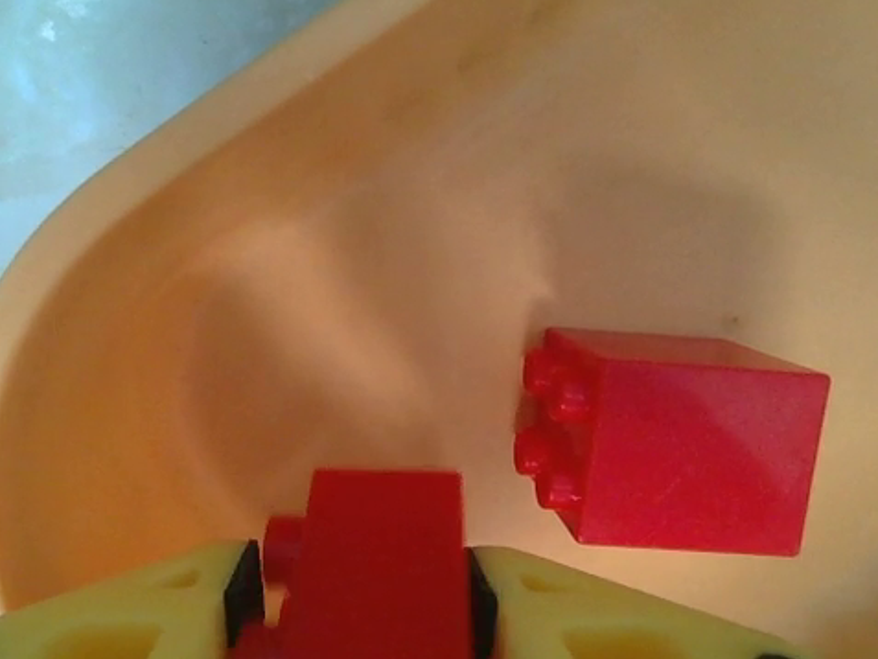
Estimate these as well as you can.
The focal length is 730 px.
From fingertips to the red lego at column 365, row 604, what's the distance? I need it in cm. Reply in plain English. I'd put it at 1.4 cm.
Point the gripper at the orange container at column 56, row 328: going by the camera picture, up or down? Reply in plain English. Go up to aim at the orange container at column 56, row 328.
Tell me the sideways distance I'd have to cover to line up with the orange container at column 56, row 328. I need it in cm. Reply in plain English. Roughly 3.6 cm to the left for the orange container at column 56, row 328.
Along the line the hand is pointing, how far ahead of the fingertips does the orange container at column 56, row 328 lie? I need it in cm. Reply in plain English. 0.5 cm.
